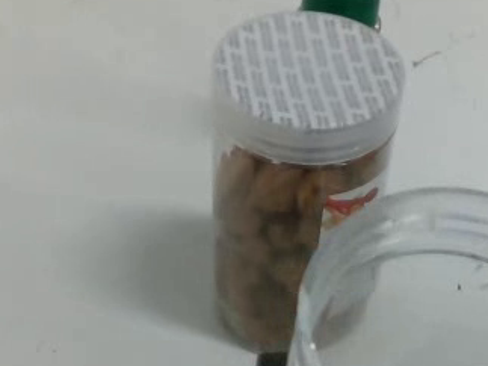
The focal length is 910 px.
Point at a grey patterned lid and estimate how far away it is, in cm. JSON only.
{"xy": [305, 80], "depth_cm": 30.0}
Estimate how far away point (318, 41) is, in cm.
31.4
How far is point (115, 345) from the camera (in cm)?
37.5
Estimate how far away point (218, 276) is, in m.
0.370
